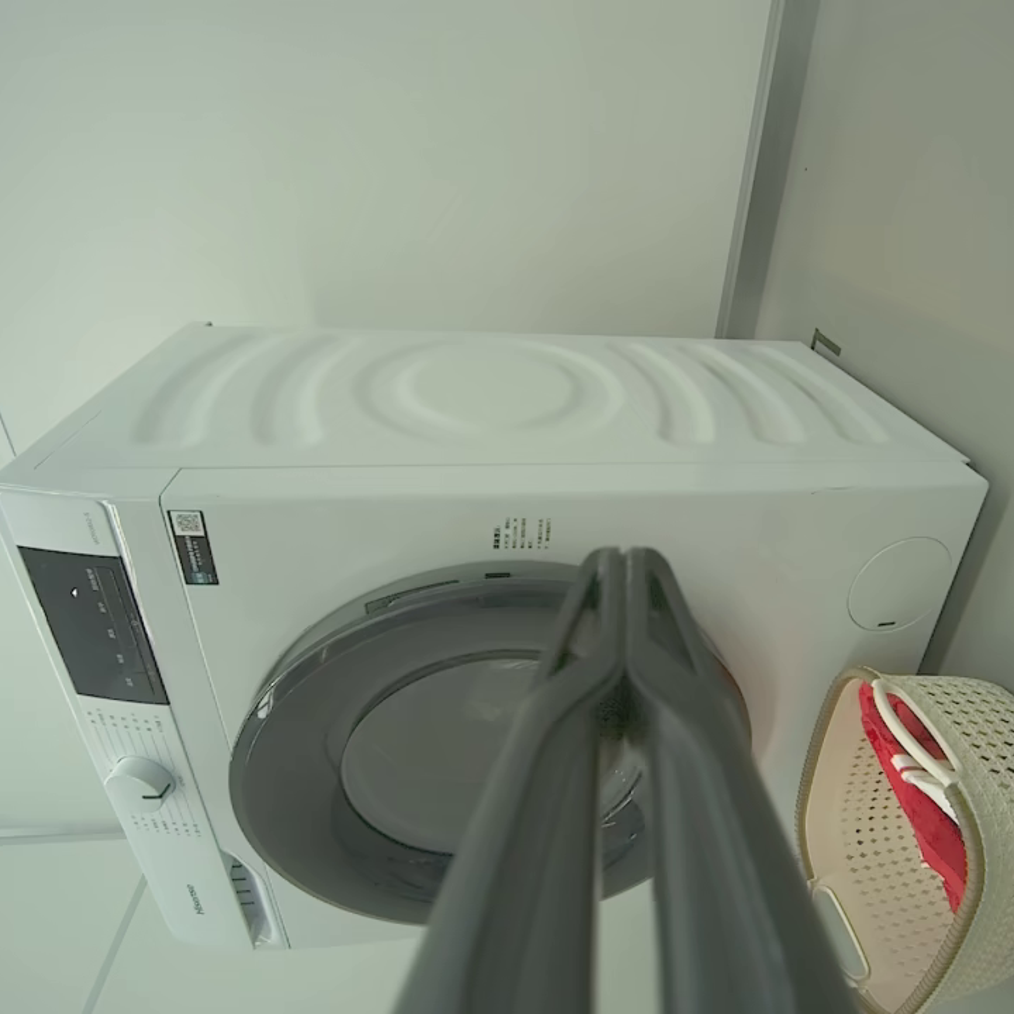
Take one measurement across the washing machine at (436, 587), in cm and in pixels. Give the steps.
True span ≈ 73.5 cm
Edge pixels: (70, 704), (926, 431)
Span in pixels = √((926 - 70)² + (704 - 431)²) = 898 px
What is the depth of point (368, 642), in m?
0.527
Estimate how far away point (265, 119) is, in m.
0.816
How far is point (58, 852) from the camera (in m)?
1.254
